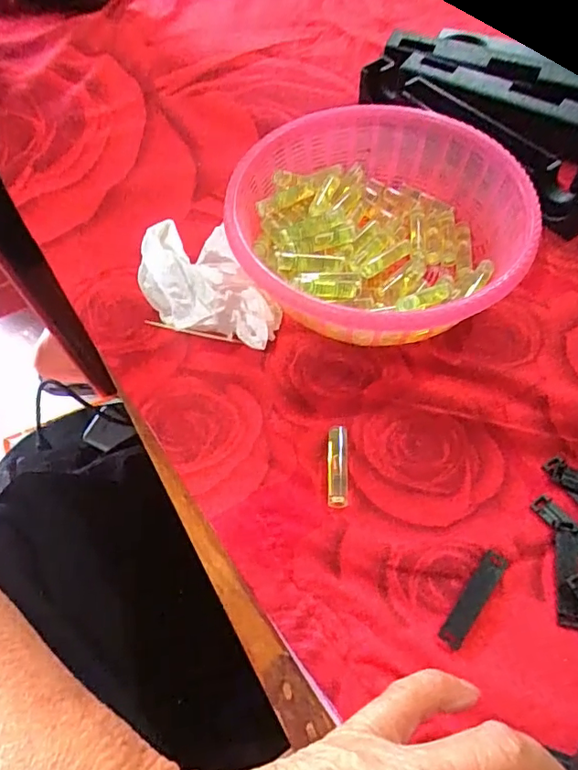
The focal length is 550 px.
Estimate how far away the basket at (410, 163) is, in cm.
32.3
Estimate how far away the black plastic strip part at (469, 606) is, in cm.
24.3
